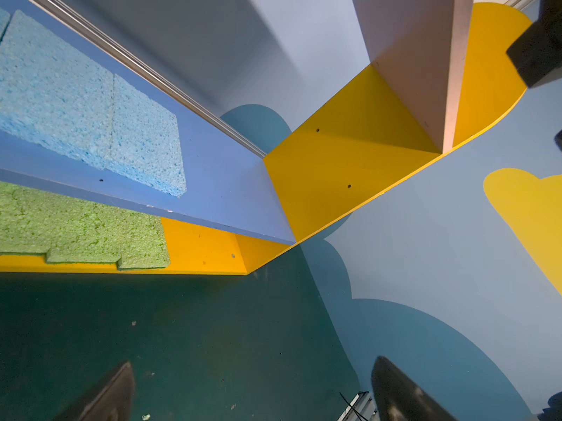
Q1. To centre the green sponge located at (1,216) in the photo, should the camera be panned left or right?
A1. left

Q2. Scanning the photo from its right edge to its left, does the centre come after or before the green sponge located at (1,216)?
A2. before

